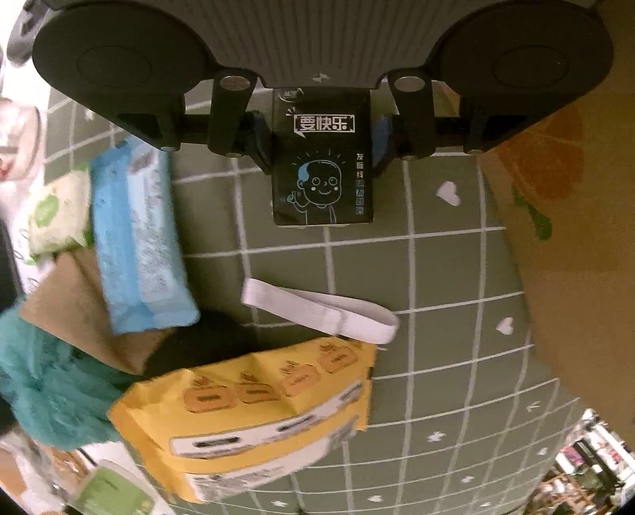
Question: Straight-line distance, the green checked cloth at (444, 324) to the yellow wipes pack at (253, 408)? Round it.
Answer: 0.12 m.

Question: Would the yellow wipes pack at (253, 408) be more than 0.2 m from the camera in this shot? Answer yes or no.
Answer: No.

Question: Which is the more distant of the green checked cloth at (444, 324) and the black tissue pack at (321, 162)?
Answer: The green checked cloth.

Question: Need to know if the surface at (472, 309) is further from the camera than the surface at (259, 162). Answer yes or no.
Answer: Yes.

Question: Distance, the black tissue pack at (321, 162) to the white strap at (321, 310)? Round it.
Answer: 0.08 m.

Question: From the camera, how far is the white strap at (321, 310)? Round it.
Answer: 0.15 m.

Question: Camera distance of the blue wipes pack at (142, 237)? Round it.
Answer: 0.14 m.

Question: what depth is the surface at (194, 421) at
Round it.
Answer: 0.09 m.

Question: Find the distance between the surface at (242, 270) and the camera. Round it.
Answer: 0.16 m.

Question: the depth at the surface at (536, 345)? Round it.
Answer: 0.16 m.

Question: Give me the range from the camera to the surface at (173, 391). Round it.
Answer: 0.09 m.

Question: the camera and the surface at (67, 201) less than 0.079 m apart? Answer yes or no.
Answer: No.

